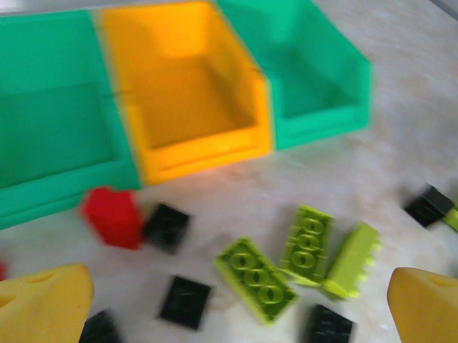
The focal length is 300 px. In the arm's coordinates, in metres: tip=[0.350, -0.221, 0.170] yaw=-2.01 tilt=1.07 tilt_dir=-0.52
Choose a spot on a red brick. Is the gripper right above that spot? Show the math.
Red brick: at (114, 216)
Going straight down, the gripper lands at: (206, 337)
Gap right in the image ≈ -0.069 m
Gap up in the image ≈ 0.063 m
Image right, in the arm's axes = (cos(yaw), sin(yaw)) = (cos(-2.01), sin(-2.01)) = (-0.425, -0.905)
Image up, in the arm's axes = (-sin(yaw), cos(yaw)) = (0.905, -0.425)
Move = gap right · image right + gap up · image up = -0.069 · (-0.425, -0.905) + 0.063 · (0.905, -0.425) = (0.086, 0.036) m
Goal = tip + move = (0.350, -0.221) + (0.086, 0.036) = (0.436, -0.185) m
Distance to move = √(0.086² + 0.036²) = 0.093 m
Lined up (within 0.02 m)? 0.093 ≥ 0.02, so no
